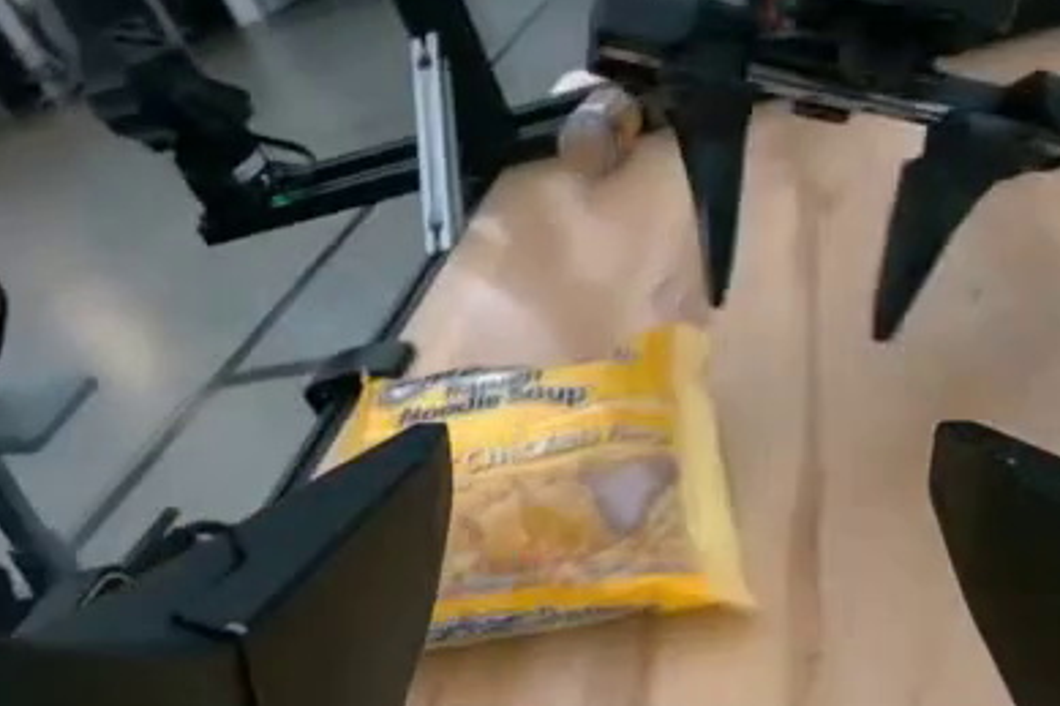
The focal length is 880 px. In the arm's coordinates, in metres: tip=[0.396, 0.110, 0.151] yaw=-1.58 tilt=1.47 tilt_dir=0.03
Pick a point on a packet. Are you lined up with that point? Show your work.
Packet: at (543, 489)
Going straight down, the gripper lands: below the picture
Offset right in the picture ≈ -0.068 m
Offset up in the picture ≈ 0.136 m
Picture right, in the arm's axes = (cos(yaw), sin(yaw)) = (cos(-1.58), sin(-1.58)) = (-0.009, -1.000)
Picture up, in the arm's axes = (-sin(yaw), cos(yaw)) = (1.000, -0.009)
Move = offset right · picture right + offset up · picture up = -0.068 · (-0.009, -1.000) + 0.136 · (1.000, -0.009) = (0.137, 0.067) m
New position = tip + move = (0.396, 0.110) + (0.137, 0.067) = (0.533, 0.177) m
Length of the move = √(0.137² + 0.067²) = 0.153 m
Lined up (within 0.02 m)? 0.153 ≥ 0.02, so no
